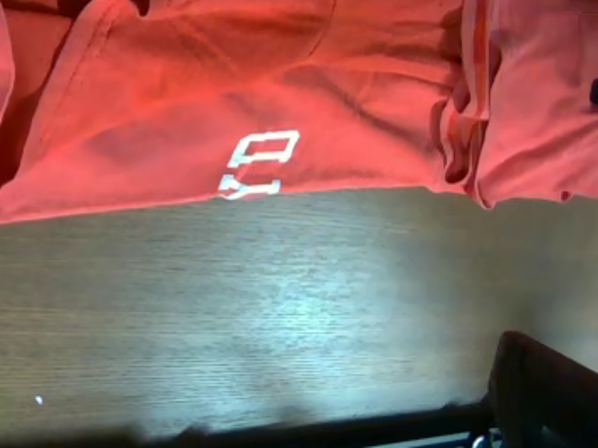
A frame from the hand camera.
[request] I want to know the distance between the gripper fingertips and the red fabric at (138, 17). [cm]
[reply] Distance from the fingertips to the red fabric: 17.8 cm.
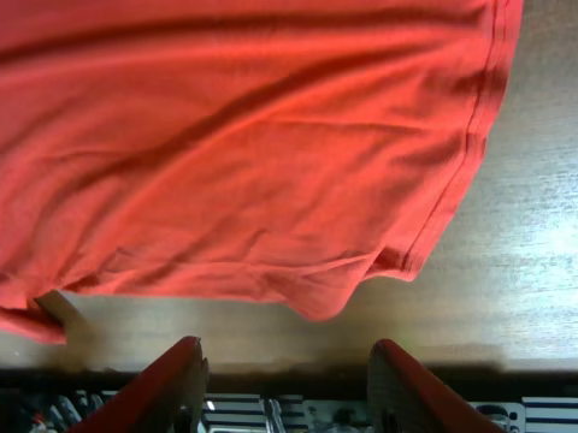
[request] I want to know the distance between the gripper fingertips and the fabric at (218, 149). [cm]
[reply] Distance from the fingertips to the fabric: 23.5 cm.
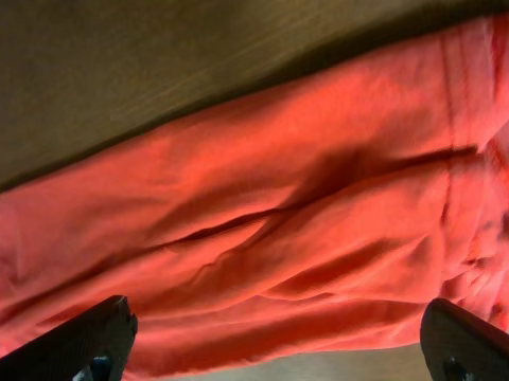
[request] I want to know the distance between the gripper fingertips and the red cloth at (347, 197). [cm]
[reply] Distance from the fingertips to the red cloth: 7.8 cm.
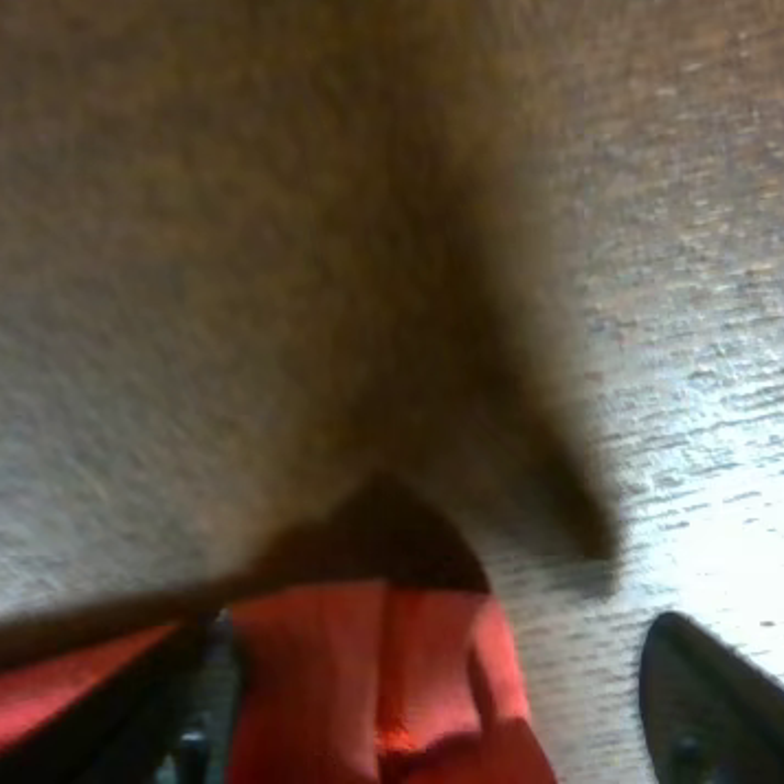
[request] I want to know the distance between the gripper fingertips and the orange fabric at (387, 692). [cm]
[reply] Distance from the fingertips to the orange fabric at (387, 692): 0.8 cm.
